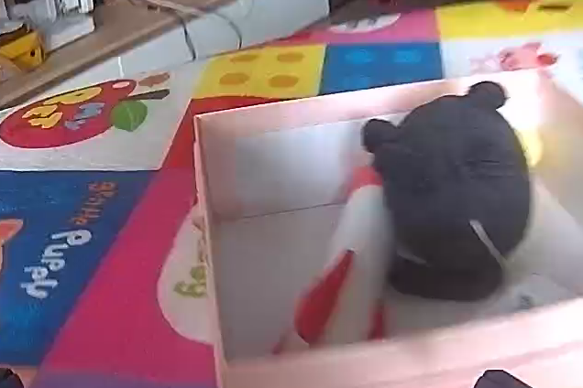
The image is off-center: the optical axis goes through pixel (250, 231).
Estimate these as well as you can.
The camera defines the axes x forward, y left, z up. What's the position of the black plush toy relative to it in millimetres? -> 289, -90, 9
